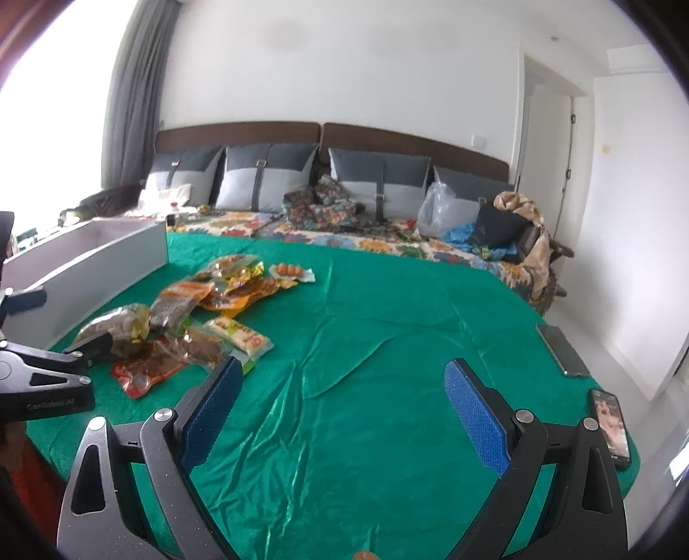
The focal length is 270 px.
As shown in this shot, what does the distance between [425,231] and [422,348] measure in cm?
108.5

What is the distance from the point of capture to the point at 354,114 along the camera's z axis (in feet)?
4.593

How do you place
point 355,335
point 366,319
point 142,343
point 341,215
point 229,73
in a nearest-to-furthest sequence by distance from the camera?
point 142,343 → point 355,335 → point 366,319 → point 341,215 → point 229,73

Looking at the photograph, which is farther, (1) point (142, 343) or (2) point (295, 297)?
(2) point (295, 297)

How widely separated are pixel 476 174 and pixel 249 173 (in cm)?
138.7

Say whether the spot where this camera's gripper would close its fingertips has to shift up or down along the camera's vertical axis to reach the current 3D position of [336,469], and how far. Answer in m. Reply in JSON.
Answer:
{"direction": "down", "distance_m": 0.115}

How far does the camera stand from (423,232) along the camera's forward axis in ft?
4.317

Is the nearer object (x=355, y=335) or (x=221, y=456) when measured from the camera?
(x=221, y=456)

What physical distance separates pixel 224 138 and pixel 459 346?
172.2 cm

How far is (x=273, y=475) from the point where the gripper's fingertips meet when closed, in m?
0.134

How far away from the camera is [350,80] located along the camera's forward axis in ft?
4.312

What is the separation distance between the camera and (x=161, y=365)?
0.244 m

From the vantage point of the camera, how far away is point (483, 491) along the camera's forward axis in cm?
15.7

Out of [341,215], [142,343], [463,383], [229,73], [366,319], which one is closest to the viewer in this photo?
[463,383]

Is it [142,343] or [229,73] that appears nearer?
[142,343]

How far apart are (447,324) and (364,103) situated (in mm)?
1533

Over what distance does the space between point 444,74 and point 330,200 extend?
122.4 centimetres

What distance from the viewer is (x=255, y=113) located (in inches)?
54.80

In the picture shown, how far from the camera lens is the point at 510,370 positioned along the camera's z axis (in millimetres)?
313

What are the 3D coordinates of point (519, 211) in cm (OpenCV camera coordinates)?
(99.0, -41.1, 118.8)

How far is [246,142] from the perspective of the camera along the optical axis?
140.3cm

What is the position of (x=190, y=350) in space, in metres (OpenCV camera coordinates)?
(-0.174, 0.075, 0.267)

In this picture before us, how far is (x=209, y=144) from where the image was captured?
139.4cm

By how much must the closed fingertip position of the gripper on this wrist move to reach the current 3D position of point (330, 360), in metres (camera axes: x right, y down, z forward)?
(-0.014, 0.054, 0.183)

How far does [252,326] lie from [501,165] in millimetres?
1865

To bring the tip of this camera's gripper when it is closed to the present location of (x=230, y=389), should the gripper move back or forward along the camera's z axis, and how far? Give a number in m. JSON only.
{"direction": "back", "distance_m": 0.035}

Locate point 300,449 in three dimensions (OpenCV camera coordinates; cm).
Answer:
(-3.5, 14.1, 19.8)
